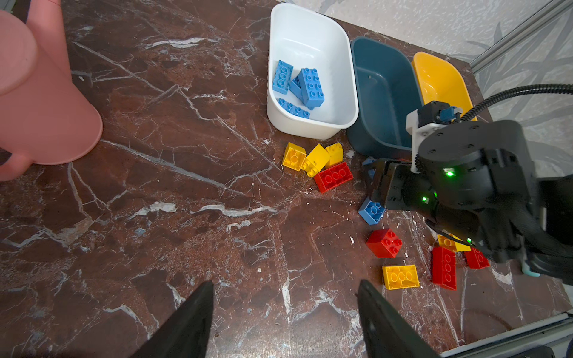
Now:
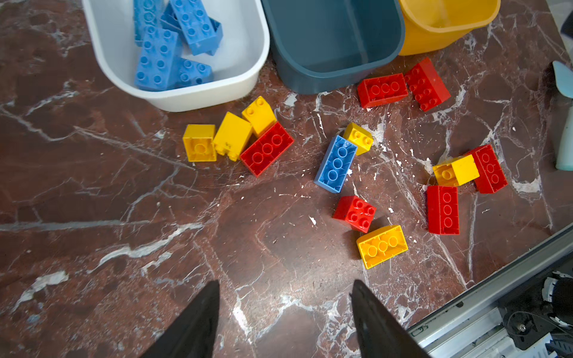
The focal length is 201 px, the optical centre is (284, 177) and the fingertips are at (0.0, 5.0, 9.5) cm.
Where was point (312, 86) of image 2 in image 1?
[370, 148]
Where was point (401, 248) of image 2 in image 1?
[414, 284]
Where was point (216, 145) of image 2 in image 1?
[307, 160]
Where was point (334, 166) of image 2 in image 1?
[375, 205]
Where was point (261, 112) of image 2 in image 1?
[337, 152]
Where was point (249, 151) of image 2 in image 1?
[324, 172]
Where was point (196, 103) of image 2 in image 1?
[298, 131]
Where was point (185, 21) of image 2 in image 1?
[310, 87]
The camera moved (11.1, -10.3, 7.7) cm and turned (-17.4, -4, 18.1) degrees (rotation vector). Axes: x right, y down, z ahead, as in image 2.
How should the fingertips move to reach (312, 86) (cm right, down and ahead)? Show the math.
Same point in image 1: (370, 148)
Lens distortion: small
Without the rotation = (370, 148) rotated by (17.4, 4, -18.1) degrees = (373, 46)
Disparity in x = 373 - 312 = 61 px
Pixels from centre = 373 - 284 = 89 px
Depth = (focal length * move right - pixels from centre * move ahead) / disparity = (201 * 11.1 - 89 * 7.7) / 61 = (2231.1 - 685.3) / 61 = 1545.8 / 61 = 25.3 cm
Right of the camera ≈ 3.5 cm
Down from the camera ≈ -10.8 cm
Offset = (right, down, depth) - fingertips = (3.5, -10.8, 25.3) - (0.0, 5.0, 9.5) = (3.5, -15.8, 15.8) cm
Between the fingers? no
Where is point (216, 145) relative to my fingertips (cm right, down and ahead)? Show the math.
Same point in image 1: (307, 160)
Lens distortion: small
Without the rotation = (307, 160) rotated by (17.4, 4, -18.1) degrees = (306, 86)
Disparity in x = 306 - 216 = 90 px
Pixels from centre = 306 - 284 = 22 px
Depth = (focal length * move right - pixels from centre * move ahead) / disparity = (201 * 11.1 - 22 * 7.7) / 90 = (2231.1 - 169.4) / 90 = 2061.7 / 90 = 22.9 cm
Right of the camera ≈ -7.8 cm
Down from the camera ≈ -3.4 cm
Offset = (right, down, depth) - fingertips = (-7.8, -3.4, 22.9) - (0.0, 5.0, 9.5) = (-7.8, -8.4, 13.4) cm
Between the fingers? no
